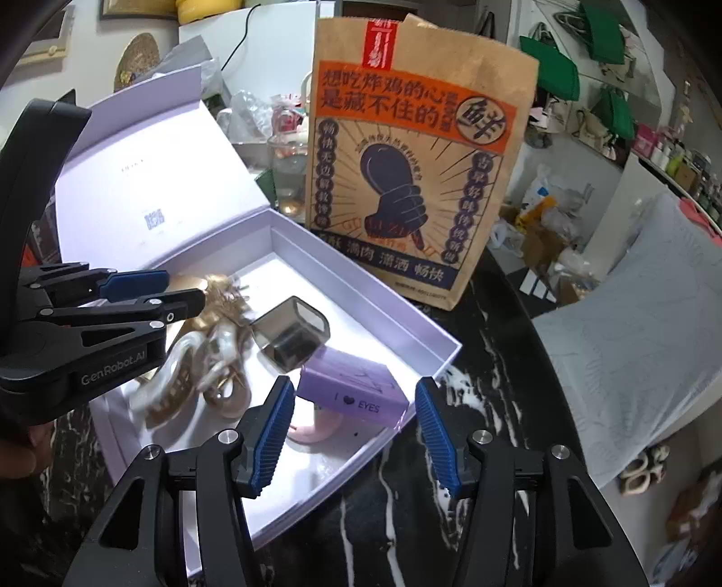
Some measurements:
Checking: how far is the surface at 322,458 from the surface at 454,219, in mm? It comes to 192 mm.
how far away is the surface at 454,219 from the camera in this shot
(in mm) 190 mm.
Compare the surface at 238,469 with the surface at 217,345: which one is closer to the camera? Should be the surface at 238,469.
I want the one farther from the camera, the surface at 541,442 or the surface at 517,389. The farther one is the surface at 517,389.
